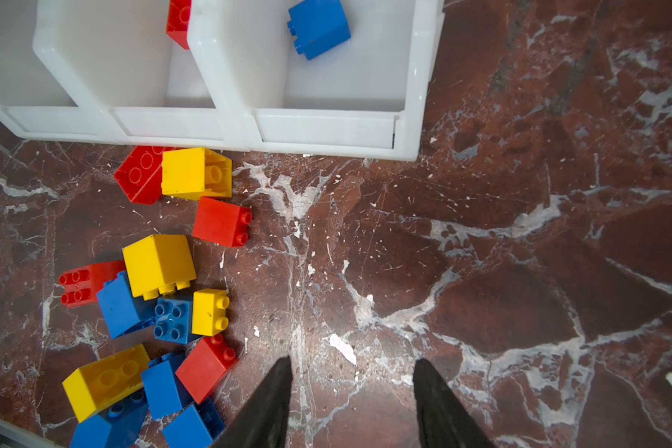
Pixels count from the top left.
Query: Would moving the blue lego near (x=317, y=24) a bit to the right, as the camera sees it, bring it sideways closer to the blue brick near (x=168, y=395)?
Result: no
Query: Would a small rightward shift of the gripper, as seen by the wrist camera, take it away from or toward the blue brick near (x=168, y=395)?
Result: away from
